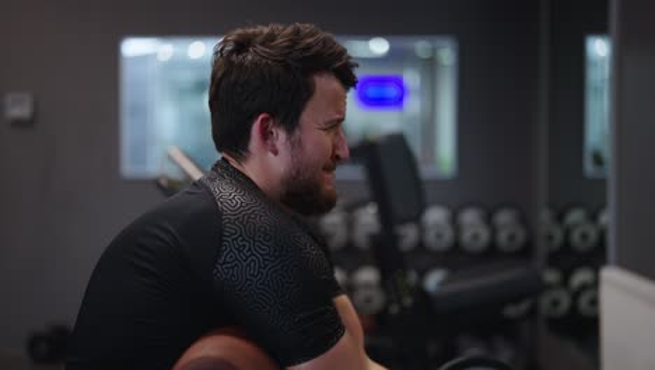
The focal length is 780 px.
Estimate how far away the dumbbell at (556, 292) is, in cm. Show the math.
Edges: (557, 268), (548, 318)
Physical span ≈ 25.9 cm
Span in the image = sqrt((557 - 548)^2 + (318 - 268)^2) = 51 px
Depth = focal length * physical span / span in the image = 780 * 25.9 / 51 = 396.1 cm
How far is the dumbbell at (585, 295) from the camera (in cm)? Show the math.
Edges: (583, 266), (584, 316)
Physical span ≈ 24.8 cm
Span in the image = sqrt((584 - 583)^2 + (316 - 266)^2) = 50 px
Depth = focal length * physical span / span in the image = 780 * 24.8 / 50 = 386.9 cm
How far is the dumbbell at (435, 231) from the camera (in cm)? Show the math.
Edges: (437, 205), (437, 251)
Physical span ≈ 24.6 cm
Span in the image = 251 - 205 = 46 px
Depth = focal length * physical span / span in the image = 780 * 24.6 / 46 = 417.1 cm
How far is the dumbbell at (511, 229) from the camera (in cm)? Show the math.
Edges: (509, 207), (509, 253)
Physical span ≈ 24.5 cm
Span in the image = 253 - 207 = 46 px
Depth = focal length * physical span / span in the image = 780 * 24.5 / 46 = 415.4 cm
